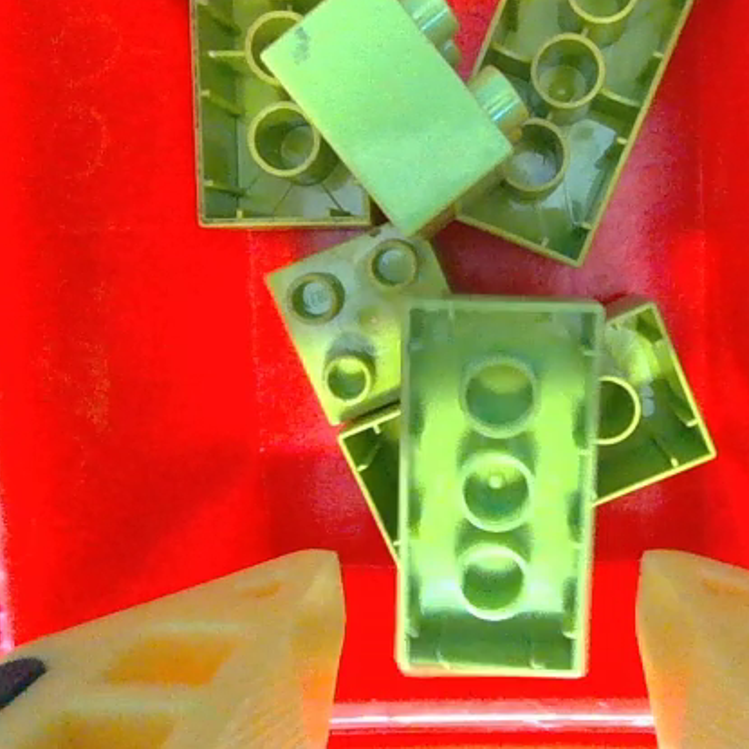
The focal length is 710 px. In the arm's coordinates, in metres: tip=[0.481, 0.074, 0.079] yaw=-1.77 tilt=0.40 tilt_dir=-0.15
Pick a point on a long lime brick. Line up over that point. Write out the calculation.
Long lime brick: pixel (495, 488)
Going straight down, the gripper lands at: (490, 568)
Offset right in the picture ≈ 0.001 m
Offset up in the picture ≈ 0.011 m
Picture right, in the arm's axes = (cos(yaw), sin(yaw)) = (cos(-1.77), sin(-1.77)) = (-0.198, -0.980)
Picture up, in the arm's axes = (-sin(yaw), cos(yaw)) = (0.980, -0.198)
Move = offset right · picture right + offset up · picture up = 0.001 · (-0.198, -0.980) + 0.011 · (0.980, -0.198) = (0.011, -0.003) m
Target = tip + move = (0.481, 0.074) + (0.011, -0.003) = (0.492, 0.071) m
Length of the move = √(0.011² + (-0.003)²) = 0.011 m
Already lined up (within 0.02 m)? 0.011 < 0.02, so yes
